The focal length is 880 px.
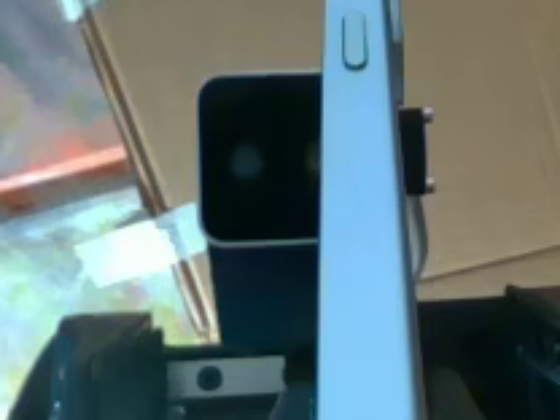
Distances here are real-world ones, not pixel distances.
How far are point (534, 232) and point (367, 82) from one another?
0.722 meters

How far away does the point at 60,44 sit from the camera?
814mm

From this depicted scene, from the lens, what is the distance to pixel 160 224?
2.829ft

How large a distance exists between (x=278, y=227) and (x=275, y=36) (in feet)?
1.894

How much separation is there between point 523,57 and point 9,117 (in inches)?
19.11

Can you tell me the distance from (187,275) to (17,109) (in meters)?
0.228

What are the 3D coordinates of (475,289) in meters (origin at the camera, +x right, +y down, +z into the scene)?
(0.184, 0.074, 0.818)

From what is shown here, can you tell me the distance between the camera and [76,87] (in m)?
0.827

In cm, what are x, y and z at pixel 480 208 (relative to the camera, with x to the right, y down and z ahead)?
(18.4, -0.2, 78.9)

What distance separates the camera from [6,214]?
35.19 inches

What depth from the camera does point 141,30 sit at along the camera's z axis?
2.597 ft

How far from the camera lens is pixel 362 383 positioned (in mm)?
76

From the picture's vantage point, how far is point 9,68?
0.835m

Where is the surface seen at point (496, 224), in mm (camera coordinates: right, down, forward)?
(199, 13, 792)

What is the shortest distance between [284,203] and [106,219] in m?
0.684

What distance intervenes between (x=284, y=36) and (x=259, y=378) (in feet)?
1.946

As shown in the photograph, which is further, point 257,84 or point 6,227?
point 6,227

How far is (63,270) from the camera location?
2.965 feet

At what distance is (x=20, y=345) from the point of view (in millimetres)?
941
